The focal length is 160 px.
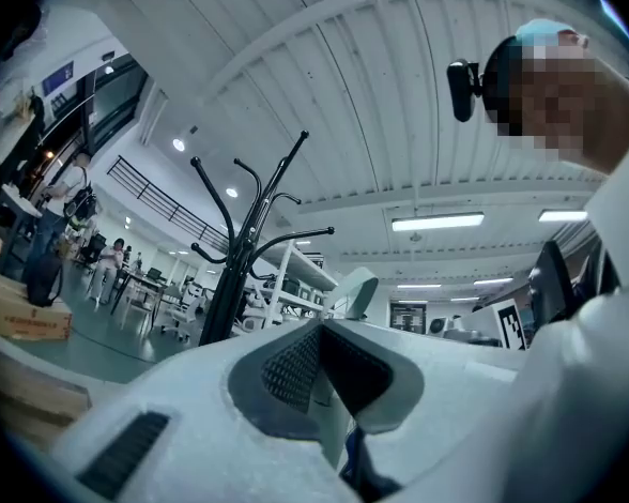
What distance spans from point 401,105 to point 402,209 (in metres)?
1.427

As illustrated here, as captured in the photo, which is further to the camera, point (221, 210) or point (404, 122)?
point (404, 122)

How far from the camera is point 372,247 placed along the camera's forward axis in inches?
131.41

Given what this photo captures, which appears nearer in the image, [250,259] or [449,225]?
[250,259]

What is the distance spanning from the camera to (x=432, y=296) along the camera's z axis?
3.954m

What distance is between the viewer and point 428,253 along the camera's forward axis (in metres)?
3.050

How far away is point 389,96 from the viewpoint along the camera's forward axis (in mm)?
921

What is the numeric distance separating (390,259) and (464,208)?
73.48 inches

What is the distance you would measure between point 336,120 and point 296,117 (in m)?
0.389

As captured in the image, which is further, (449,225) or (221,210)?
(449,225)

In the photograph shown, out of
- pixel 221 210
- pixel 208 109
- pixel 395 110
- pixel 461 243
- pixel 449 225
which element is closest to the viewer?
pixel 221 210

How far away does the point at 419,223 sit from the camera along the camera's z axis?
174.9 cm

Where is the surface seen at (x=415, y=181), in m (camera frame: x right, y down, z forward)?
(1.127, -0.774, 1.519)

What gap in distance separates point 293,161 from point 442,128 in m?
1.640

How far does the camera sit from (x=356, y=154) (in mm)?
1544

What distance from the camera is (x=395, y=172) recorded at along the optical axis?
63.90 inches

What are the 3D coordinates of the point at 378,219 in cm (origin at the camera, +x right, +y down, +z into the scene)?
(102.5, -50.4, 245.3)

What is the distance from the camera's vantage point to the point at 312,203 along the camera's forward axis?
2416 mm

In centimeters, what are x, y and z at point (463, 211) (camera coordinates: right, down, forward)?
(217.7, -55.9, 179.0)

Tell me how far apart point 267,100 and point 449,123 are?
171.2cm

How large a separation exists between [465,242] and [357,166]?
267.7 centimetres

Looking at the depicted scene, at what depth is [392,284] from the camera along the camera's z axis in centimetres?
420.4

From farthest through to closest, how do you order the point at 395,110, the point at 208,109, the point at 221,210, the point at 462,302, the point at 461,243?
the point at 462,302
the point at 461,243
the point at 208,109
the point at 395,110
the point at 221,210
